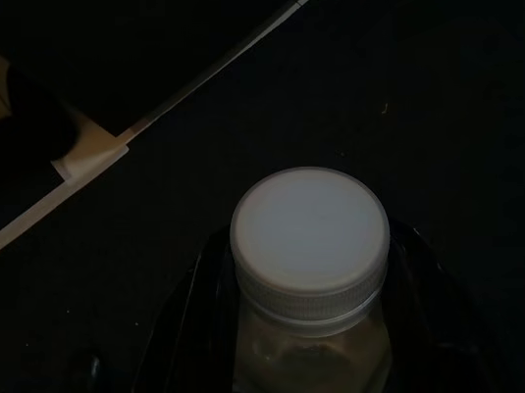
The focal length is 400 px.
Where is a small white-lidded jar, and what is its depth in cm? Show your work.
Pixel: (309, 230)
Edge pixels: (238, 281), (383, 279)
Size in pixels = √((383 − 238)² + (281 − 279)²) = 145 px
Actual size ≈ 3.0 cm
Depth = focal length × actual size ÷ size in pixels = 400 × 3.0 ÷ 145 = 8.3 cm
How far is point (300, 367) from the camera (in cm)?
8.8
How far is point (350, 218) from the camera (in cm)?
8.5
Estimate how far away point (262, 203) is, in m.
0.089
